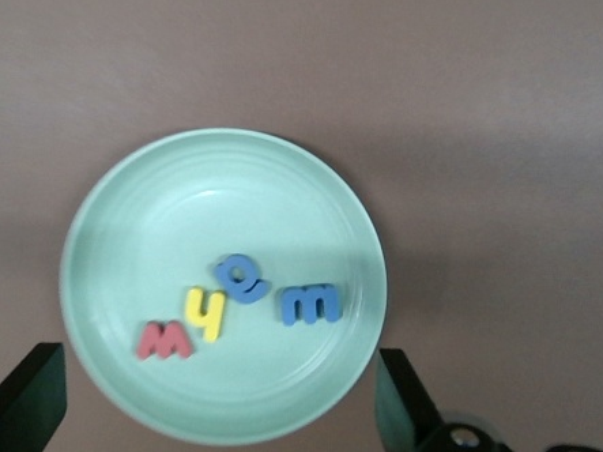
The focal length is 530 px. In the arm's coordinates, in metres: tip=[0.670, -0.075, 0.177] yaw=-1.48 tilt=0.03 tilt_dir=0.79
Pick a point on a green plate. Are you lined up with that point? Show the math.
Green plate: pixel (200, 196)
Spot straight below the gripper: (244, 252)
Gap right in the image ≈ -0.028 m
Gap up in the image ≈ 0.037 m
Image right, in the arm's axes = (cos(yaw), sin(yaw)) = (cos(-1.48), sin(-1.48)) = (0.091, -0.996)
Image up, in the arm's axes = (-sin(yaw), cos(yaw)) = (0.996, 0.091)
Move = gap right × image right + gap up × image up = -0.028 × (0.091, -0.996) + 0.037 × (0.996, 0.091) = (0.034, 0.031) m
Goal = tip + move = (0.670, -0.075) + (0.034, 0.031) = (0.704, -0.044) m
Distance to move = √(0.034² + 0.031²) = 0.046 m
Lined up (within 0.02 m)? 0.046 ≥ 0.02, so no
